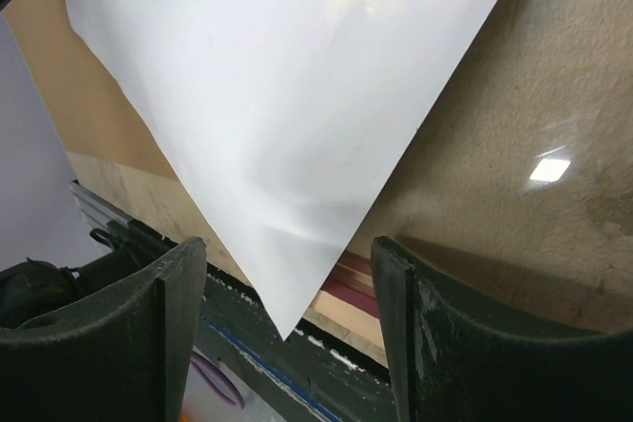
What side-to-side motion aligns the claw with the sheet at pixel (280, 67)? (Unit: cm) Answer in JSON. Count right as positive.
Answer: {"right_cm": -0.3}
How far in the gripper's pointing direction does the sheet lie beyond the fingertips? (Unit: cm) Answer in JSON.
Answer: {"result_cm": 5.0}
